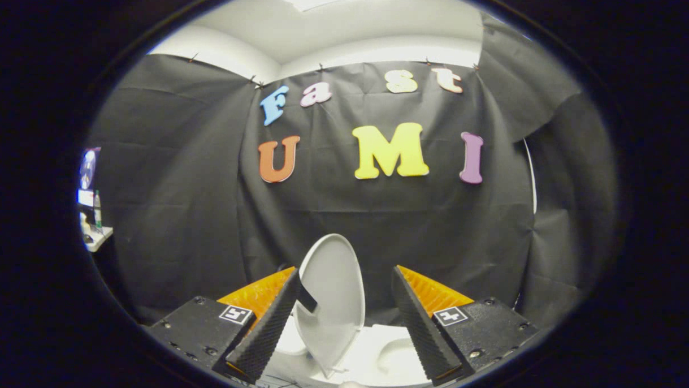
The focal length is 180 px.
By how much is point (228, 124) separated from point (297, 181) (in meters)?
0.73

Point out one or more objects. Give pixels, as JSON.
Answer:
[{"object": "lid", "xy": [332, 298]}, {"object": "seat", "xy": [388, 354]}]

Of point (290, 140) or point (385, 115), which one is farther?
point (290, 140)

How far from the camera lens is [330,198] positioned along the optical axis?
3.408 ft

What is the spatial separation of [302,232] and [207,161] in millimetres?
815

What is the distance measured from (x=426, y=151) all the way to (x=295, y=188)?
802mm

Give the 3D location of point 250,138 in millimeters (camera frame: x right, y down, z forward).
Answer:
(-691, -472, 1153)

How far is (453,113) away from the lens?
2.724ft

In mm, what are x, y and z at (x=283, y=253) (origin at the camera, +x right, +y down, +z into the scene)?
(-405, 446, 1092)

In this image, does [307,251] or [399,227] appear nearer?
[399,227]

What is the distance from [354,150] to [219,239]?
3.476 ft

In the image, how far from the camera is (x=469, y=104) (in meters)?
0.80

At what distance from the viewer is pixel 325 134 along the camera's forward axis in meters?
1.06

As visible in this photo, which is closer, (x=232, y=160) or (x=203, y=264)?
(x=203, y=264)

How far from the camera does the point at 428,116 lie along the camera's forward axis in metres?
0.87

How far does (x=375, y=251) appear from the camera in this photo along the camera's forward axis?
962 mm

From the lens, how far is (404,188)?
921 millimetres

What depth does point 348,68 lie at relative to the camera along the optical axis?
1056 mm
